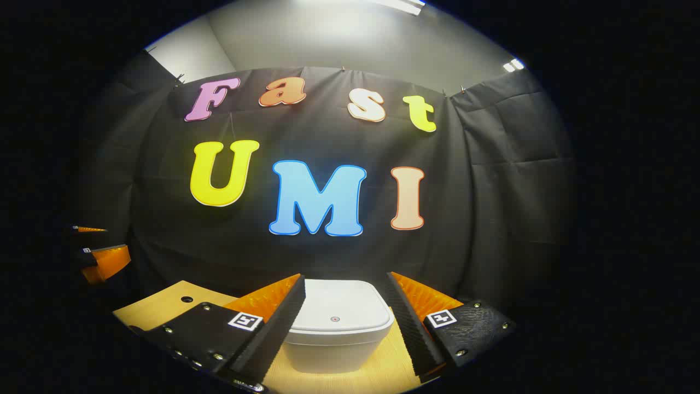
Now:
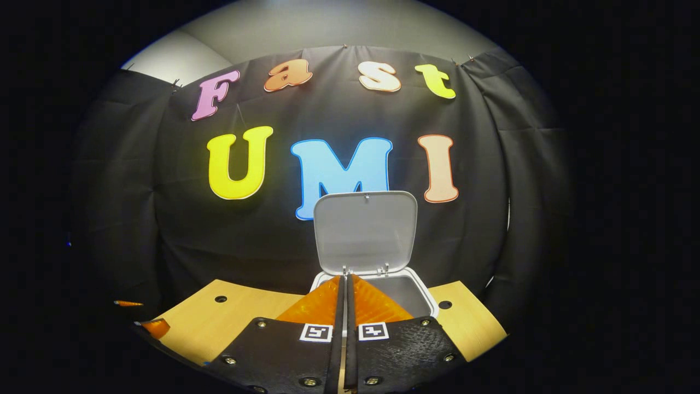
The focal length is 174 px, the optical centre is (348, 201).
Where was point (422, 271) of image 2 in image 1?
[384, 290]
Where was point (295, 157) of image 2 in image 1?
[275, 175]
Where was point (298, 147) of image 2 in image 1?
[280, 165]
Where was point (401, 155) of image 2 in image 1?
[373, 184]
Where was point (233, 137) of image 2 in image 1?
[220, 145]
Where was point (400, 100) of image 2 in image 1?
[382, 131]
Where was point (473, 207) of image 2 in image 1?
[437, 235]
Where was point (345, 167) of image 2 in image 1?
[320, 190]
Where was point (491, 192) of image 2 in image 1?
[457, 221]
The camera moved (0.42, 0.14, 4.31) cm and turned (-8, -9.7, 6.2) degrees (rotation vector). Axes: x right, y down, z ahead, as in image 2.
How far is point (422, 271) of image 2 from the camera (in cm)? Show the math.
In image 1: (384, 290)
Lens distortion: too large to triangulate
Depth ≈ 61.9 cm
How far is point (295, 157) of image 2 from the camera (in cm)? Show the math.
In image 1: (275, 175)
Lens distortion: too large to triangulate
Depth ≈ 55.2 cm
